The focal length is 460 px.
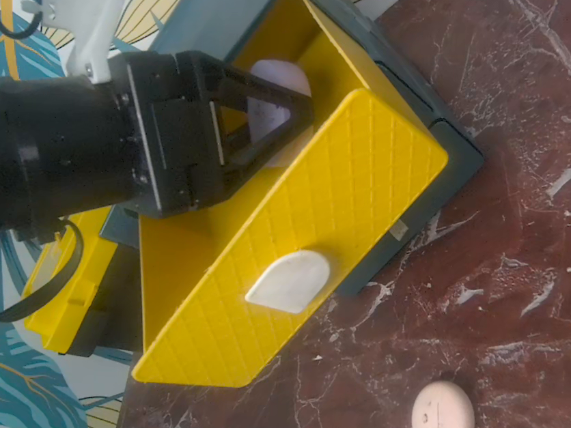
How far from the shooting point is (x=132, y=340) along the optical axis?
70.8 cm

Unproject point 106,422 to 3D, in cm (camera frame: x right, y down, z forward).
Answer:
(-28.1, 32.0, 86.2)

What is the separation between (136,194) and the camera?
23.6cm

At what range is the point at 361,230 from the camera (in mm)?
246

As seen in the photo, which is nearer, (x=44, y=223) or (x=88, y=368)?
(x=44, y=223)

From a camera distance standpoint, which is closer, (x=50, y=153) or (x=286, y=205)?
(x=50, y=153)

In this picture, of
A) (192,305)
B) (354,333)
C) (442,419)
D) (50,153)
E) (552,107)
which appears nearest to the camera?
(50,153)

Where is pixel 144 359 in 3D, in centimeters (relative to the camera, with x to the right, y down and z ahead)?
(-7.4, 7.5, 28.3)

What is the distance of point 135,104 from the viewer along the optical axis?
0.208 meters

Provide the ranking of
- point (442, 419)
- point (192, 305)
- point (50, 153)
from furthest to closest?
point (442, 419)
point (192, 305)
point (50, 153)

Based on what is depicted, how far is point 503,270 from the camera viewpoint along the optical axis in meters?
0.334

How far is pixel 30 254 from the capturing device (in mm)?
889

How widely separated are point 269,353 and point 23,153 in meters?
0.163

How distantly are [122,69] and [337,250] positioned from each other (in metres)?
0.128

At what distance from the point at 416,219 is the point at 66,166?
0.285 metres

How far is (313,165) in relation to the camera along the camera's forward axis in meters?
0.217

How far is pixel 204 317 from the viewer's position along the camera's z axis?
267mm

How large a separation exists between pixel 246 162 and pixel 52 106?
81mm

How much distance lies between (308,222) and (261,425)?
344 millimetres

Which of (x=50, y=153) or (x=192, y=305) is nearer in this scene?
(x=50, y=153)

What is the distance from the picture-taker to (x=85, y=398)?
33.71 inches

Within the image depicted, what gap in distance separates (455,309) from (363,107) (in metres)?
0.224

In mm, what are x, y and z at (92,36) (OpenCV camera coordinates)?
(-87, -78, 240)
